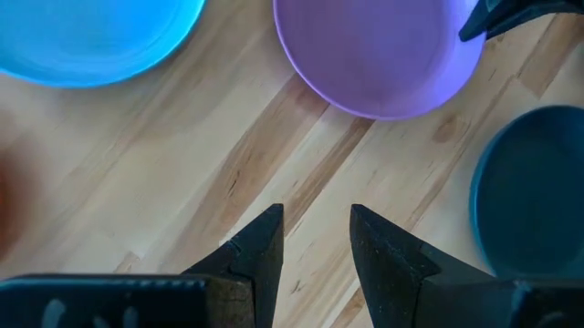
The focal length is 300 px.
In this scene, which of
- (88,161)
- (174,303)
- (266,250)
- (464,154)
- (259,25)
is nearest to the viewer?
(174,303)

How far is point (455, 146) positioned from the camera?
0.30 meters

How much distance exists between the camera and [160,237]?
9.92 inches

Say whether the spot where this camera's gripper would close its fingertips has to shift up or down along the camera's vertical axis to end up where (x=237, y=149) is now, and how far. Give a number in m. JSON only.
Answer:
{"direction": "up", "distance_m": 0.034}

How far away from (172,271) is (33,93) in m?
0.18

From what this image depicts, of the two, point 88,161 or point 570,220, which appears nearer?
point 88,161

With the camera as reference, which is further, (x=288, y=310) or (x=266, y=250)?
(x=288, y=310)

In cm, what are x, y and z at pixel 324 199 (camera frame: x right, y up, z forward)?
(2.9, -3.1, 27.8)

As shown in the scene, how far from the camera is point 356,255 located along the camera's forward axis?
0.319 ft

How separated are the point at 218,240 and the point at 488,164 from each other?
0.28 meters

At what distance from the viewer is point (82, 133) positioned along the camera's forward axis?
24.0 centimetres

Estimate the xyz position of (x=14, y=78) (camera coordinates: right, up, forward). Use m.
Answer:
(-0.221, 0.069, 0.231)

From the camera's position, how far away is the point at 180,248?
255 millimetres

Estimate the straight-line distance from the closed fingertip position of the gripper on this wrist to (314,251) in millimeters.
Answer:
178

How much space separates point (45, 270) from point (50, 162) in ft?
0.29

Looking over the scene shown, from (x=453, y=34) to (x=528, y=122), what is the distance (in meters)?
0.12

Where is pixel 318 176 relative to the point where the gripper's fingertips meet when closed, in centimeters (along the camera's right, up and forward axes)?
(1.3, 1.0, 16.7)

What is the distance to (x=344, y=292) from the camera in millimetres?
283

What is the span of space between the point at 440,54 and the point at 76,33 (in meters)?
0.32

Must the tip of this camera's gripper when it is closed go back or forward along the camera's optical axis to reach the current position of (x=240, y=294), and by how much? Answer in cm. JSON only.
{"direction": "back", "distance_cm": 6.3}

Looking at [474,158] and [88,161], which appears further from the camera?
[474,158]

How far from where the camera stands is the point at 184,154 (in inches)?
10.04

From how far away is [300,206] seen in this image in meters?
0.27

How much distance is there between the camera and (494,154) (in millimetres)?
300

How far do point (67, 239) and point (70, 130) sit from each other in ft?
0.29

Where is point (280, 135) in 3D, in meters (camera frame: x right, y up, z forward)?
(-0.012, 0.029, 0.270)

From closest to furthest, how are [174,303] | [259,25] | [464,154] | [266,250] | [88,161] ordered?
[174,303]
[266,250]
[88,161]
[259,25]
[464,154]
